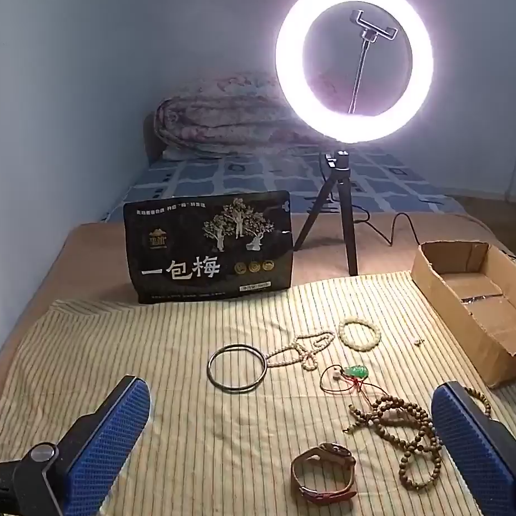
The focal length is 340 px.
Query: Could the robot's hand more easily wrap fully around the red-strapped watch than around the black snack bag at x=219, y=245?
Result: yes
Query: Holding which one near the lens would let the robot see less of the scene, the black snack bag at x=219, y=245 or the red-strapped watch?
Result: the black snack bag
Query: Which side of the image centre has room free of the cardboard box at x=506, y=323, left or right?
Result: left
